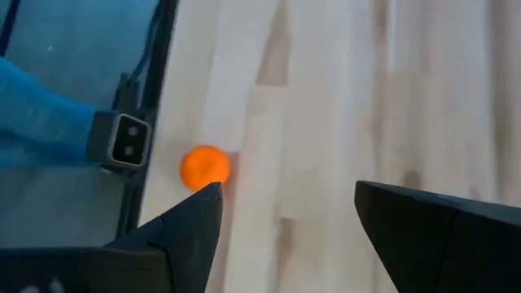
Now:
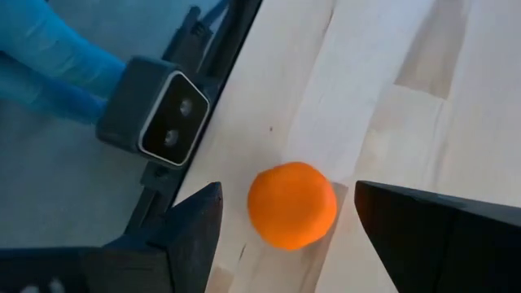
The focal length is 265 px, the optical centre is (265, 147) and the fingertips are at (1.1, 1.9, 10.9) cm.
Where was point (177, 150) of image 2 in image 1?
[135, 157]
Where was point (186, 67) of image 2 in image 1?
[128, 109]
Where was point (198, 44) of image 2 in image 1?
[131, 93]
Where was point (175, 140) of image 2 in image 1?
[132, 152]
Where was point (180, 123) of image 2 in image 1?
[132, 141]
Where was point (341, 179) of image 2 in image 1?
[236, 148]
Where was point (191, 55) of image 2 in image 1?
[129, 101]
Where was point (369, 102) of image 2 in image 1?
[243, 100]
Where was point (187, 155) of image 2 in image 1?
[143, 159]
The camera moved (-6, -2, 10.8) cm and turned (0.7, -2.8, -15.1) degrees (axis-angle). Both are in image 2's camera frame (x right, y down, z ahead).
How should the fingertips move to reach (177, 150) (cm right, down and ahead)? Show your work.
Same point in image 1: (135, 157)
Lens distortion: small
Corrected for the turn = (135, 157) rotated by (-0.7, 2.8, 15.1) degrees = (152, 128)
Shift in x = 152 - 177 = -25 px
Pixels from centre = 152 - 265 = -113 px
Depth = (focal length * move right - pixels from centre * move ahead) / shift = (265 * (-6) - (-113) * 10.8) / (-25) = (-1590 - (-1220.4)) / (-25) = -369.6 / (-25) = 14.8 cm
Right of the camera = (x - centre x) * depth / focal length = (177 - 265) * 14.8 / 265 = -4.9 cm
Down from the camera = (y - centre y) * depth / focal length = (150 - 147) * 14.8 / 265 = 0.2 cm
From the fingertips = (right, down, depth) - fingertips = (-4.9, 0.2, 14.8) - (1.1, 1.9, 10.9) = (-6.0, -1.7, 3.9) cm
Between the fingers? no
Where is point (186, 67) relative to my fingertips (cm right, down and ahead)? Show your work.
Same point in image 1: (128, 109)
Lens distortion: small
Corrected for the turn = (128, 109) rotated by (-0.7, 2.8, 15.1) degrees = (158, 81)
Shift in x = 158 - 186 = -28 px
Pixels from centre = 158 - 265 = -107 px
Depth = (focal length * move right - pixels from centre * move ahead) / shift = (265 * (-6) - (-107) * 10.8) / (-28) = (-1590 - (-1155.6)) / (-28) = -434.4 / (-28) = 15.5 cm
Right of the camera = (x - centre x) * depth / focal length = (186 - 265) * 15.5 / 265 = -4.6 cm
Down from the camera = (y - centre y) * depth / focal length = (67 - 147) * 15.5 / 265 = -4.7 cm
From the fingertips = (right, down, depth) - fingertips = (-4.6, -4.7, 15.5) - (1.1, 1.9, 10.9) = (-5.7, -6.6, 4.6) cm
Between the fingers? no
